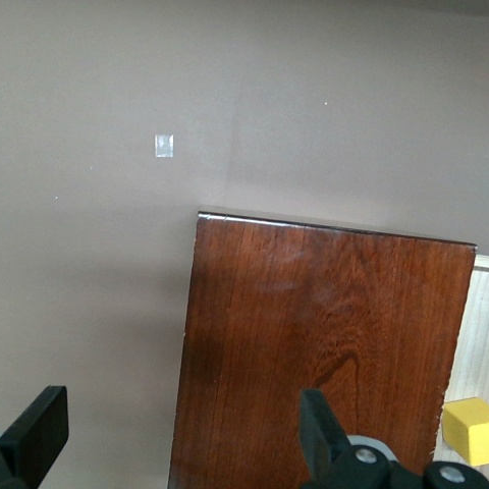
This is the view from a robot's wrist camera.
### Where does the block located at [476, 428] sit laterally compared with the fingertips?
That's 30.2 centimeters right.

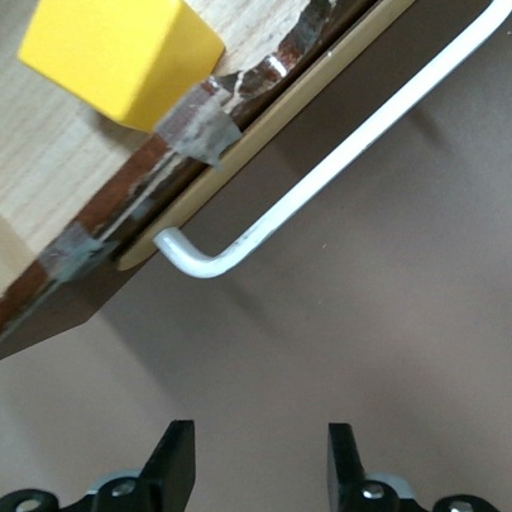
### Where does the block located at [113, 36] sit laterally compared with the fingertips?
That's 5.3 centimeters left.

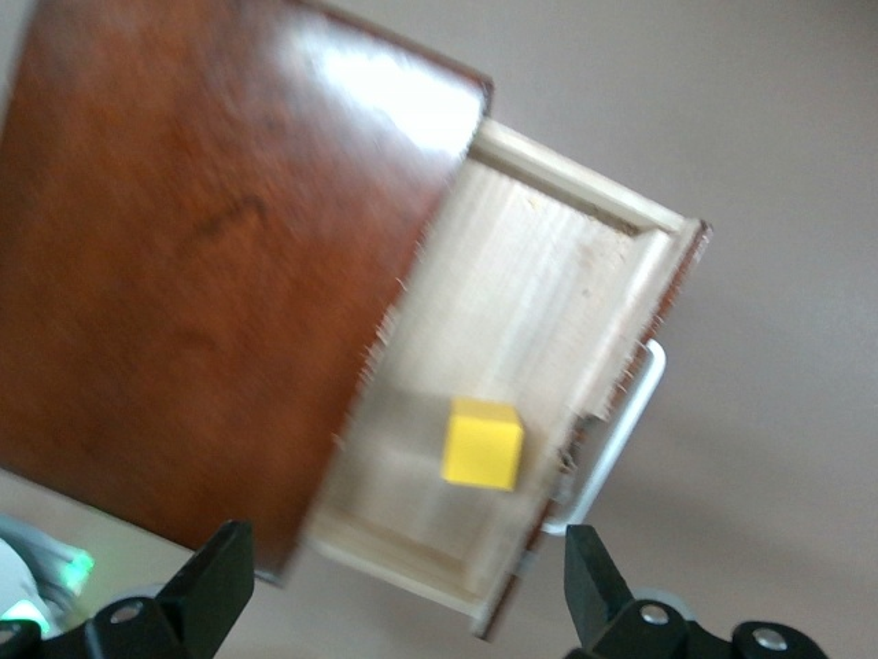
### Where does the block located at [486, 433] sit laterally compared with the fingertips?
That's 4.0 centimeters right.

